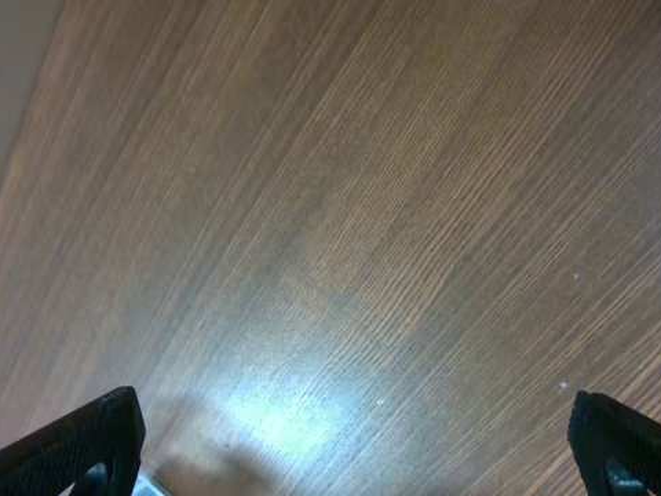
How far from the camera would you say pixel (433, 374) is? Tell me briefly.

Roughly 293 millimeters.

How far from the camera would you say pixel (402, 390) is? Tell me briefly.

Roughly 302 millimeters.

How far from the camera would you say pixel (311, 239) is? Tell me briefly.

Roughly 318 millimeters.

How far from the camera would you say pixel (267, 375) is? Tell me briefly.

Roughly 344 millimeters.

